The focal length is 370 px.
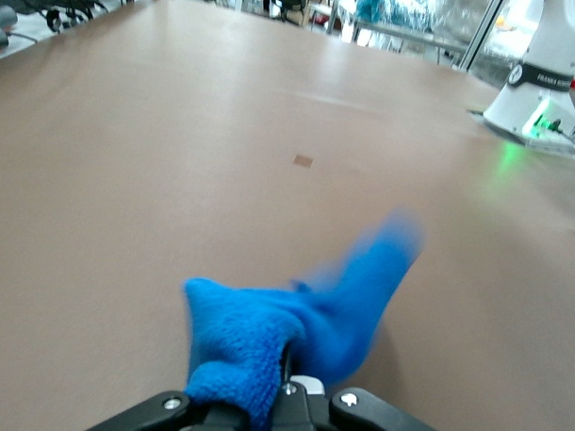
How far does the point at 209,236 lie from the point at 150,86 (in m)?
0.381

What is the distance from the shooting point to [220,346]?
0.130m

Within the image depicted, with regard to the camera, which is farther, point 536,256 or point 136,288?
point 536,256

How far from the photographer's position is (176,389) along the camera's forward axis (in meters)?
0.219

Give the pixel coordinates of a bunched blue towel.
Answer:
[302, 319]

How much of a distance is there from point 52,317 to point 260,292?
0.500 ft

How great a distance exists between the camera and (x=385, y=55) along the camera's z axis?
4.451ft

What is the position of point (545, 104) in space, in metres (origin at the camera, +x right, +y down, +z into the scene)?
(0.575, -0.248, 0.801)

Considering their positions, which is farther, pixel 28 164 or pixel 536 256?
pixel 536 256

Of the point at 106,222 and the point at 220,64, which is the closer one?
the point at 106,222

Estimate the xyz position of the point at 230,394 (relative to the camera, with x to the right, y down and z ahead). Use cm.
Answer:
(-1.8, 5.6, 11.2)

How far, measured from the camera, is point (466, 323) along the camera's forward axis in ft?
1.037

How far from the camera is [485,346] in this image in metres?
0.299

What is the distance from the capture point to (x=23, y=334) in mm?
228

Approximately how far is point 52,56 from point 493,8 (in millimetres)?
1546

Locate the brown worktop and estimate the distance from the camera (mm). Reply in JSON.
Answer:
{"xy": [179, 136], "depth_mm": 482}

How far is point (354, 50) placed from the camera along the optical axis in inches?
51.39

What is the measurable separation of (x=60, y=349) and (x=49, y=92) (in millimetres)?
415

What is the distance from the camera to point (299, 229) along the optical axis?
37.3 cm
